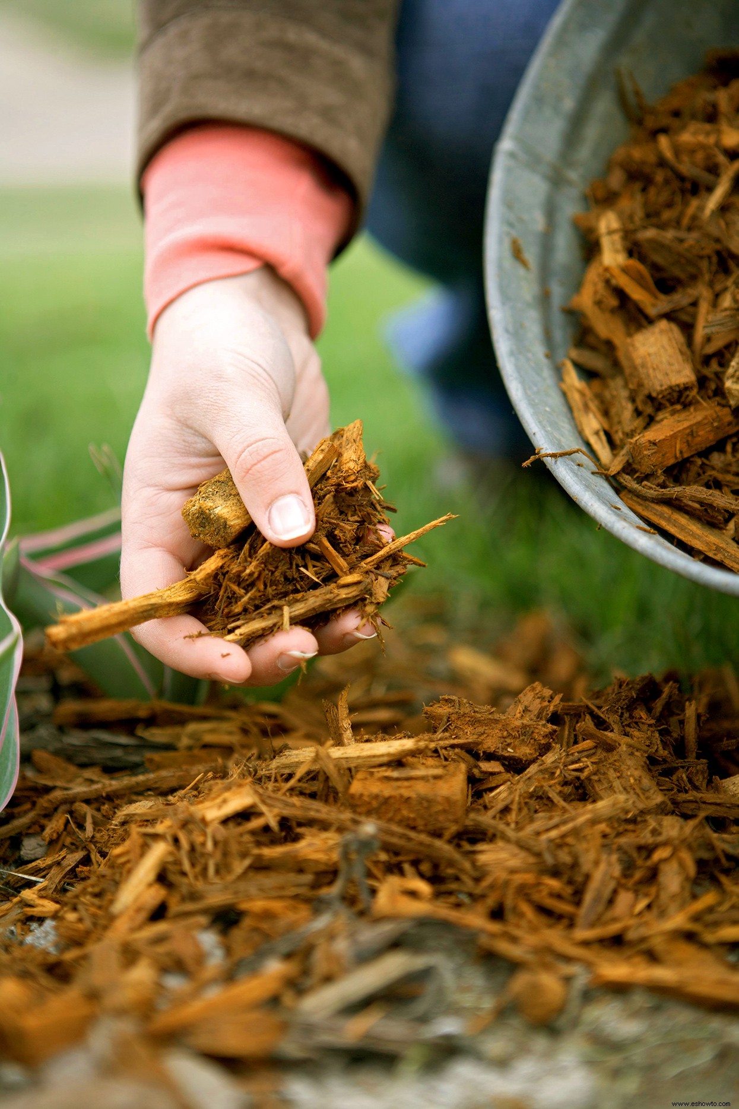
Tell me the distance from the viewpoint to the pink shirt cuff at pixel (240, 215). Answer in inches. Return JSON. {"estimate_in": 17.7}
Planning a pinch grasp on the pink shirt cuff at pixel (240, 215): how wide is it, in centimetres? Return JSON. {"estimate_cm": 7.6}
